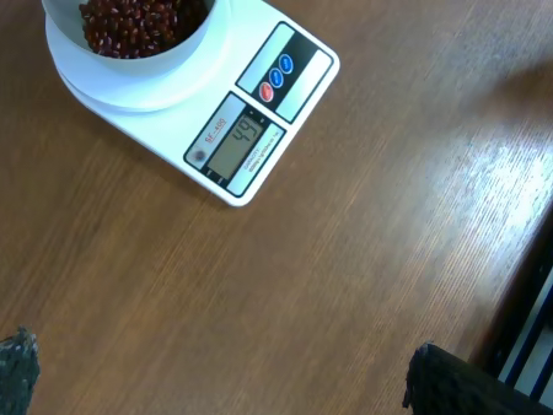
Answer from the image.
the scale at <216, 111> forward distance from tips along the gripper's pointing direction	0.250 m.
